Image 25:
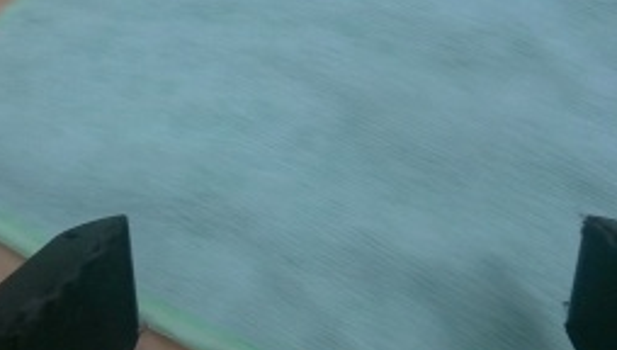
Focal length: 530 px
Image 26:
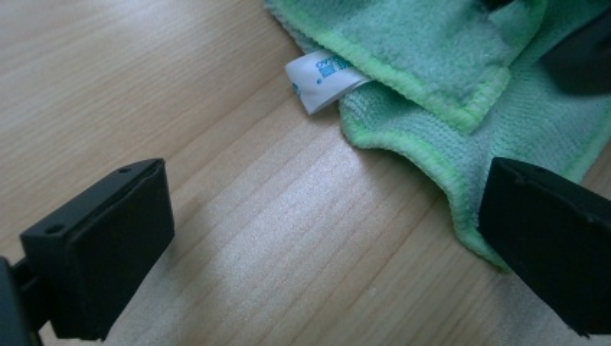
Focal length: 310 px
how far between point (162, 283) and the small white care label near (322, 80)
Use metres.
Approximately 0.083 meters.
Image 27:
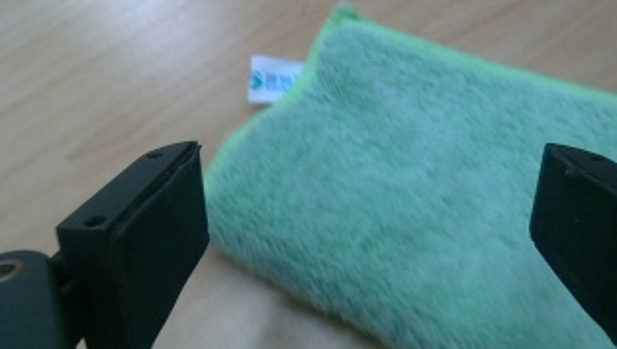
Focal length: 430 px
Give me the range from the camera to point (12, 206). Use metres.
Point (12, 206) sits about 0.176 meters away.
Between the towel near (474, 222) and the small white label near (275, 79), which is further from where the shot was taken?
The small white label is more distant.
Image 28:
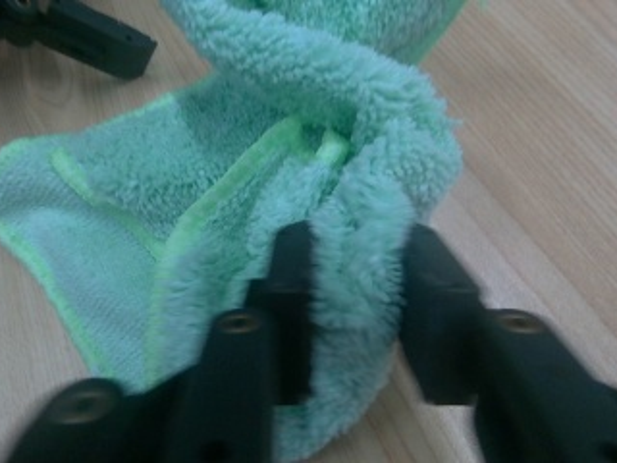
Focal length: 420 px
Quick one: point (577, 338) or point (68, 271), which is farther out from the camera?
Point (68, 271), I'd say.
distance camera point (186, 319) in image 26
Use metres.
Somewhere near 0.090 meters.
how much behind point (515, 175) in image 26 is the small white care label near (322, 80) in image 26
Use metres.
My estimate is 0.036 meters.
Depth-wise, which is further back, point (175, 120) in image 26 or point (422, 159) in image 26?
The farther one is point (175, 120) in image 26.
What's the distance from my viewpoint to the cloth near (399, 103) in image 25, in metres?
It's 0.149 meters away.
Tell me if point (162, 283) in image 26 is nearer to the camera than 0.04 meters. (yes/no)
No
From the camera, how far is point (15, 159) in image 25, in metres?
About 0.152 meters from the camera.
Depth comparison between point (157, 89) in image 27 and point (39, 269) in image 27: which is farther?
The more distant is point (157, 89) in image 27.
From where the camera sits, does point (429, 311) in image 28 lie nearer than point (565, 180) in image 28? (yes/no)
Yes
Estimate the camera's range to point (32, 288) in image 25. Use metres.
Looks like 0.068 meters.
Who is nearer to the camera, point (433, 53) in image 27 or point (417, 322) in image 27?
Point (417, 322) in image 27.
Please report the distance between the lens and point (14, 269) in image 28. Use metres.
Approximately 0.163 meters.
